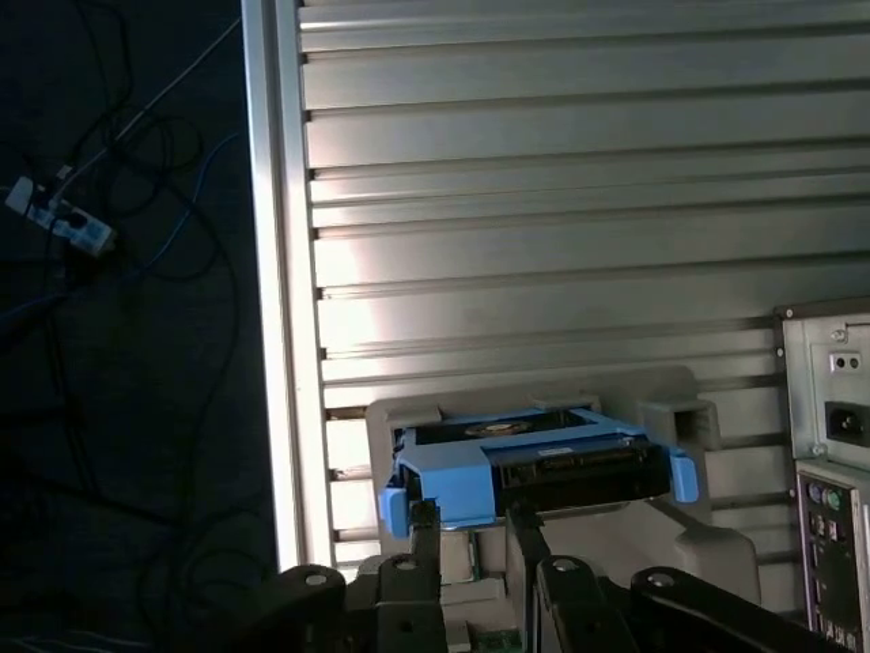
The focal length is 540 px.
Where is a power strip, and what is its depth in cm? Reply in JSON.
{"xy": [61, 219], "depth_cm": 112.8}
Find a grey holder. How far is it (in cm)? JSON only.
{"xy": [707, 538], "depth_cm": 21.7}
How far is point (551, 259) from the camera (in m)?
0.361
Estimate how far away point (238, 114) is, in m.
1.190
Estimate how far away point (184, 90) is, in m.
1.187
